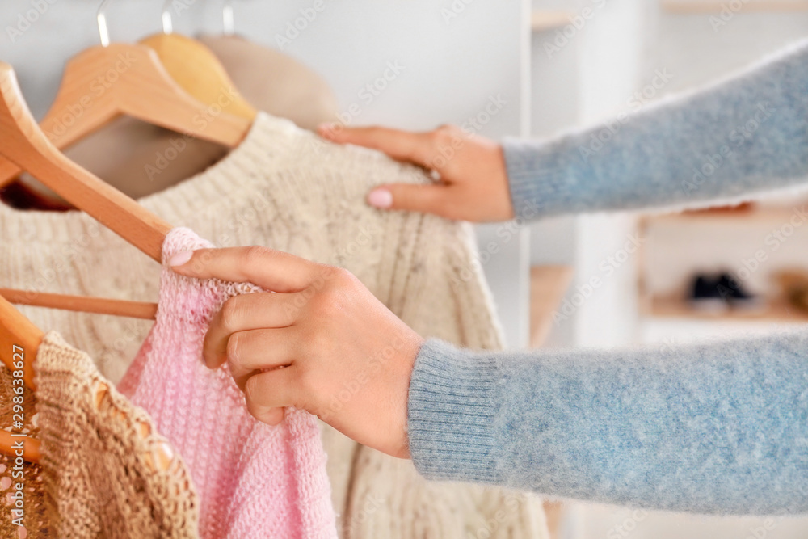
The true length of the ribbed cuff at (453, 414), not its pixel size, is 8.0 cm.
